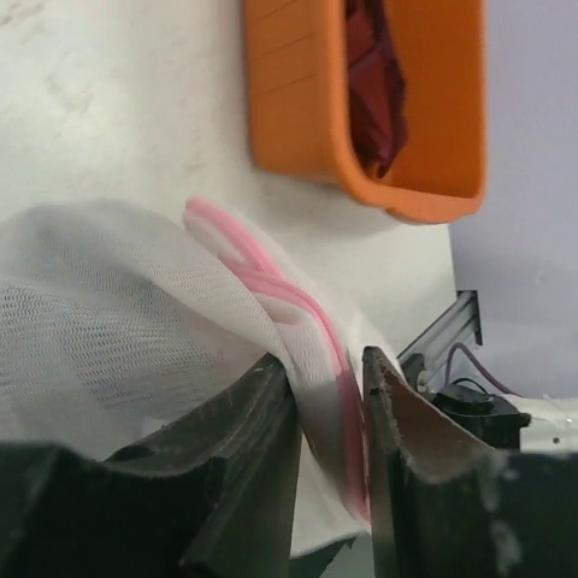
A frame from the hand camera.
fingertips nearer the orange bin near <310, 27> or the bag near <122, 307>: The bag.
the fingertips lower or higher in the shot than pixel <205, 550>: Higher.
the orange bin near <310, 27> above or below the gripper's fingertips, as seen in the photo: Above.
